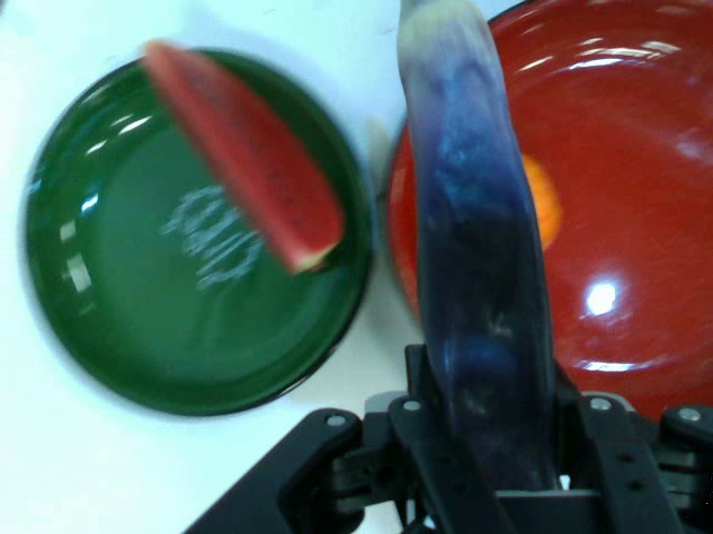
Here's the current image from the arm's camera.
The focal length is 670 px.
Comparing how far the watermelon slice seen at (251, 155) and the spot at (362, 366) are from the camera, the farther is the spot at (362, 366).
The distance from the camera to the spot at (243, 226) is 422 millimetres.
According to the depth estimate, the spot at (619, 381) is 379 millimetres from the camera.
